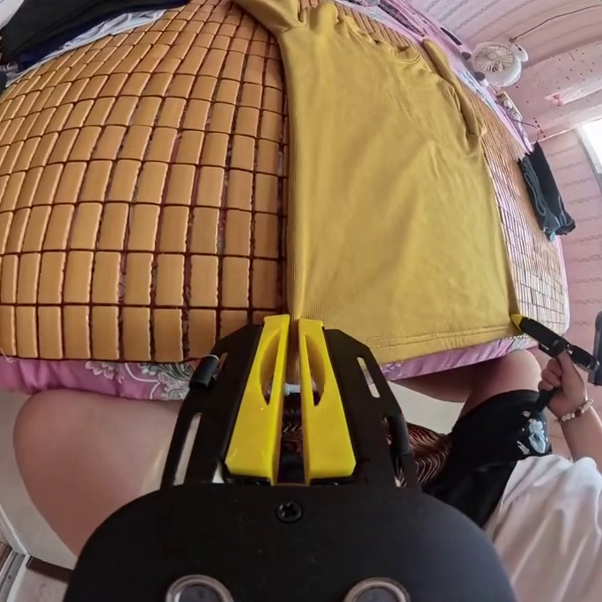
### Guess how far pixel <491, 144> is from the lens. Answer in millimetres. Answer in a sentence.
Pixel <491, 144> sits about 429 millimetres away.

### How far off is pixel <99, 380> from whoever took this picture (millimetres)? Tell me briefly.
Roughly 132 millimetres.

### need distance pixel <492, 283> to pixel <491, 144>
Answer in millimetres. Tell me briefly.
About 430 millimetres, straight-line.

